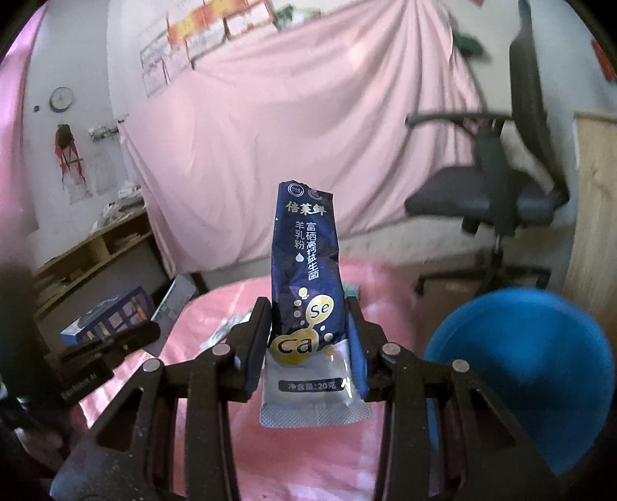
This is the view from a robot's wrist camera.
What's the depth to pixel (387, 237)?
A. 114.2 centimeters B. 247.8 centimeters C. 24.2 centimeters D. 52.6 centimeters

A. 114.2 centimeters

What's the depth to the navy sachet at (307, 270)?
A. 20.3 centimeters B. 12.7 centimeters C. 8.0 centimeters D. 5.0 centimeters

B. 12.7 centimeters

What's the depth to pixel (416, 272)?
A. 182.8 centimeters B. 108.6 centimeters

B. 108.6 centimeters

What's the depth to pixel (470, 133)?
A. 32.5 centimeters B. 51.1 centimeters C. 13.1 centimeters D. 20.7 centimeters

A. 32.5 centimeters

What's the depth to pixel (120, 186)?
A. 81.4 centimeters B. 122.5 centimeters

B. 122.5 centimeters

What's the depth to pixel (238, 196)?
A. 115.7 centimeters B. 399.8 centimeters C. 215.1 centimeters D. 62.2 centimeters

A. 115.7 centimeters

